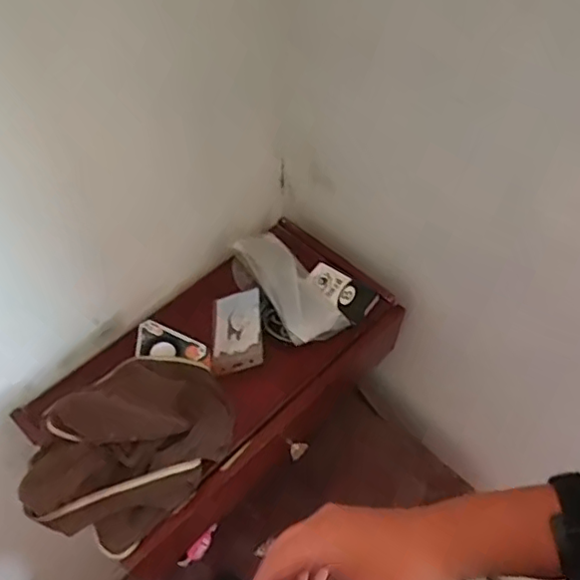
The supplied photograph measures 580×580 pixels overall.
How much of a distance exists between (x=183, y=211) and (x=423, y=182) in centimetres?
39.3

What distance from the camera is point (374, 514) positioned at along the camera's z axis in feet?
1.319

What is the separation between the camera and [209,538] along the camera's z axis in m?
0.840

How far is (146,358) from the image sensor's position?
2.111ft

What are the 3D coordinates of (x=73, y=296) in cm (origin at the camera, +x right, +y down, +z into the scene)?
(-35.6, 1.1, 97.6)

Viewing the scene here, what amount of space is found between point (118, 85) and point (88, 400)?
450 mm

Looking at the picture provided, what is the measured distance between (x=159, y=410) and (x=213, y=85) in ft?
1.406

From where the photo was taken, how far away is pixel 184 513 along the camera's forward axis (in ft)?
1.924

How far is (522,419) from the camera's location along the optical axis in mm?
801

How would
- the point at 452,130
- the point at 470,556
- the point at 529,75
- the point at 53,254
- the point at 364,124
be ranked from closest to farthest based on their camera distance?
the point at 470,556
the point at 529,75
the point at 452,130
the point at 364,124
the point at 53,254

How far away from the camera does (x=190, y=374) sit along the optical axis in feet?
2.073

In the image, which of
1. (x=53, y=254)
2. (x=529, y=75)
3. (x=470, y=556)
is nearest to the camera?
(x=470, y=556)

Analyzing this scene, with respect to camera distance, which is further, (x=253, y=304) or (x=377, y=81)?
(x=253, y=304)

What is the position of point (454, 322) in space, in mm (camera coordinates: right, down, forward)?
(222, 44, 798)

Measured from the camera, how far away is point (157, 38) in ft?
2.470

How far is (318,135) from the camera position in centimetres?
71.1

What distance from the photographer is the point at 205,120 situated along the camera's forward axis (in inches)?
32.20

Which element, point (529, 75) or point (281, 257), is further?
point (281, 257)

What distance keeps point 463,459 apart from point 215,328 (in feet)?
1.426

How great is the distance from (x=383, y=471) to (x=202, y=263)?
432 mm

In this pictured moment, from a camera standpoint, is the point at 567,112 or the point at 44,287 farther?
the point at 44,287

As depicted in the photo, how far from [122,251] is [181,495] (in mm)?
487

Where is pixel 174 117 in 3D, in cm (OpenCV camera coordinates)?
(-16.0, -24.1, 82.6)
